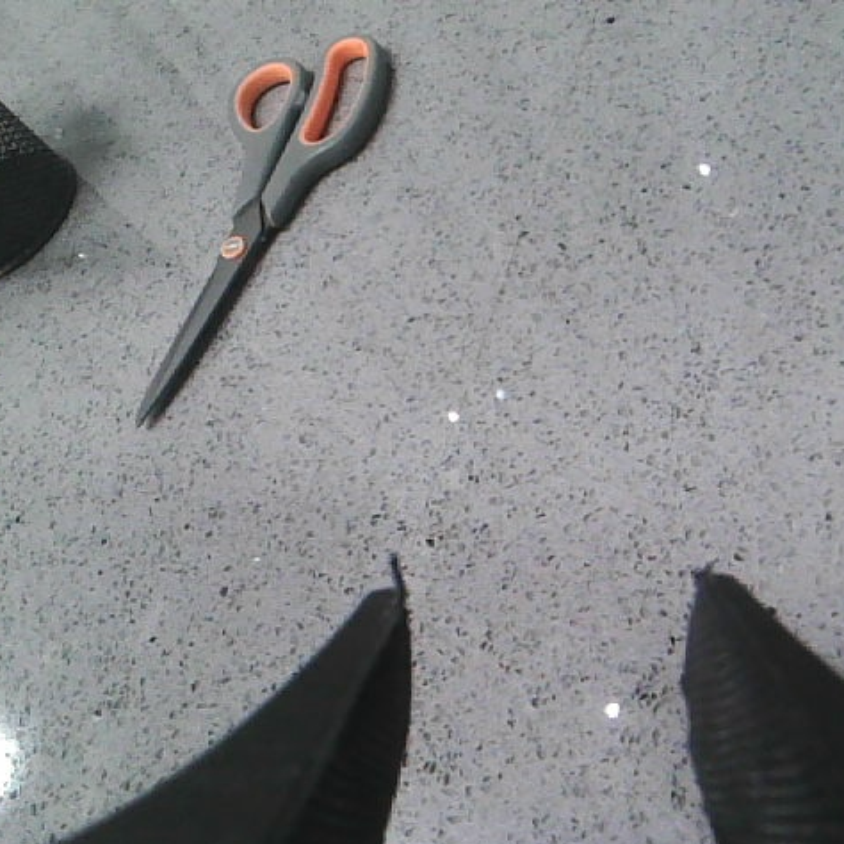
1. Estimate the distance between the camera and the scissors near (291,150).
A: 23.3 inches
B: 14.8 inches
B
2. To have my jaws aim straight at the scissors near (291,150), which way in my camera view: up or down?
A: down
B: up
B
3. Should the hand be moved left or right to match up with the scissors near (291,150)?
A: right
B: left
B
